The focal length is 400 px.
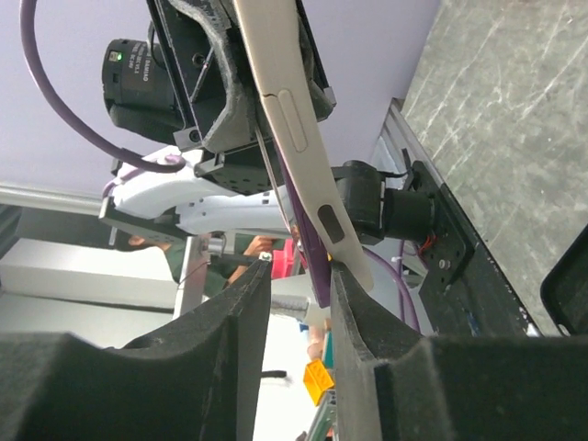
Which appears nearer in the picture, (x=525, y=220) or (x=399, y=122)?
(x=525, y=220)

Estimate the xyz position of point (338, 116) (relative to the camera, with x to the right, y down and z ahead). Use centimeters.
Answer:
(8.2, -19.0, 72.3)

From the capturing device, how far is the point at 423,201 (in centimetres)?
47.8

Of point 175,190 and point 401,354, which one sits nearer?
point 401,354

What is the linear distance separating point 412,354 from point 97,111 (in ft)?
2.561

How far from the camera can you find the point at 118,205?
0.470 meters

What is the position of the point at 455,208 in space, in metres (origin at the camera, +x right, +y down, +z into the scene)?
(0.188, -0.015, 0.454)

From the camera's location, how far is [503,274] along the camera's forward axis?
1.176ft

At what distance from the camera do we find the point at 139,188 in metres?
0.445

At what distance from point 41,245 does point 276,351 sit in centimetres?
209.5

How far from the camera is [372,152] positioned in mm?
773

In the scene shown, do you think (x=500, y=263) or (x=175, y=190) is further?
(x=175, y=190)

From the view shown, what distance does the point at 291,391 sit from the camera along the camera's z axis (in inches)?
103.14

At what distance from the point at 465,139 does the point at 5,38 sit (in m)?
0.699

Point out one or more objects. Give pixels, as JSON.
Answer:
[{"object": "purple strip", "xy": [310, 253]}]

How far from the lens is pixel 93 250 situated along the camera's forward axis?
333.2 cm

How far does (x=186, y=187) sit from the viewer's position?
1.344ft

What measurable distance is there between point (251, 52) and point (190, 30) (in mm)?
107
